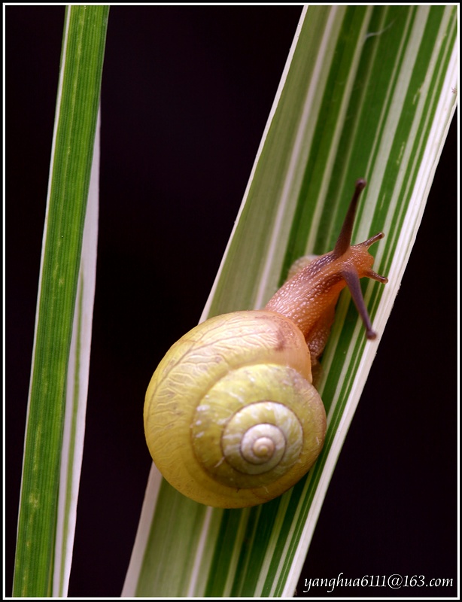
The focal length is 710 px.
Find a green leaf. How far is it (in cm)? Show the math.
Location: (63, 317)
Opposite edges: (41, 593), (86, 10)
Apparent size = sqrt((86 - 41)^2 + (593 - 10)^2) = 585 px
Actual size ≈ 6.0 cm
Depth = focal length * actual size / apparent size = 710 * 6.0 / 585 = 7.3 cm
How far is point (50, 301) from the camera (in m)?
0.072
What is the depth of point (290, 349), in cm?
7.6
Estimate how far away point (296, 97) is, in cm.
8.0
